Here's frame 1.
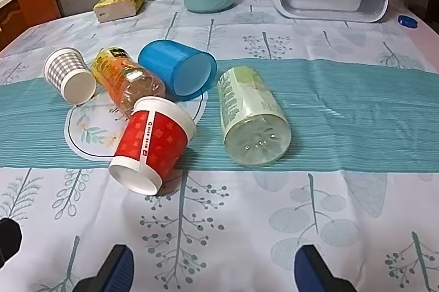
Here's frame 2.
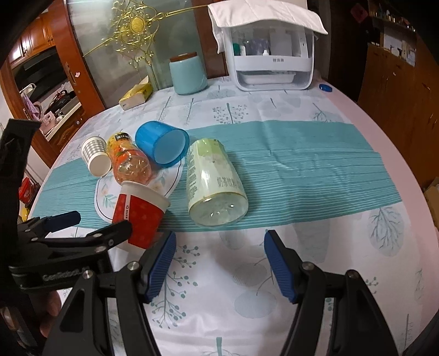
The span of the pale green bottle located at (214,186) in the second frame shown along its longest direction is 0.113 m.
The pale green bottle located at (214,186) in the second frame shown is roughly 0.059 m across.
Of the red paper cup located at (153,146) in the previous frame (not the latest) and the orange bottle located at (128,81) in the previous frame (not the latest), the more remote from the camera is the orange bottle.
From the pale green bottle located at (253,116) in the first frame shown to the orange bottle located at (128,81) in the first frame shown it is 0.157 m.
